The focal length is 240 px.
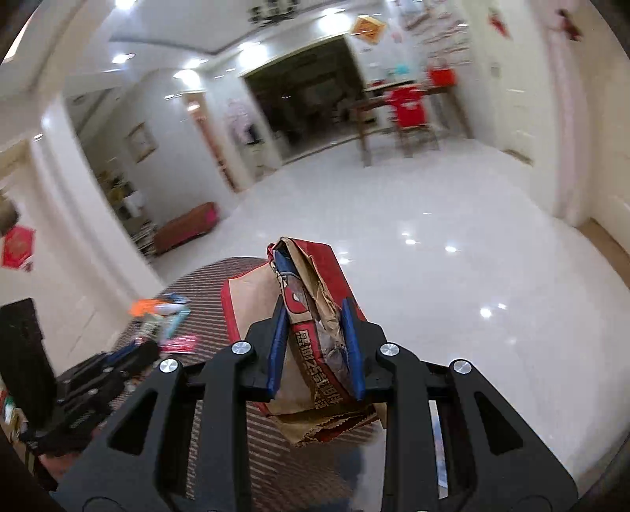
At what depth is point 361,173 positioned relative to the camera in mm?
2647

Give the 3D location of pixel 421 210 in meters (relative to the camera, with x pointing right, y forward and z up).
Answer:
(0.750, 1.611, 0.242)

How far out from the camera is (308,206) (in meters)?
2.439

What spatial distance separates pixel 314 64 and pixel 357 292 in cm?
475.2

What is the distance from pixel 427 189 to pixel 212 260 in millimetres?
2118

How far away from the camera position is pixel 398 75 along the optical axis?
3348 millimetres

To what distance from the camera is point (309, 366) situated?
0.299 ft

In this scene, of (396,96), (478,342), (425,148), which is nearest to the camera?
(478,342)

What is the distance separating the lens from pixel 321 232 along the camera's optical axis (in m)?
1.892

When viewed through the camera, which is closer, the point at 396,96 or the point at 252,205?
the point at 396,96

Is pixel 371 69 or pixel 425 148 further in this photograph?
pixel 371 69

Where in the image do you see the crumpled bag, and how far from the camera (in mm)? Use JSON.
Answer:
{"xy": [315, 339], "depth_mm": 95}

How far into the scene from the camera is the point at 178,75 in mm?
2665

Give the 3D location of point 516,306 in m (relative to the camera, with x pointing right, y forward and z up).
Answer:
(0.850, 0.747, -0.266)

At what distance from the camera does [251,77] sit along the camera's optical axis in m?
3.902

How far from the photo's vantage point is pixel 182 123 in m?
2.718

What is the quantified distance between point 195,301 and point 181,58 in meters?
3.872

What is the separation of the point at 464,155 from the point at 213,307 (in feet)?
8.579
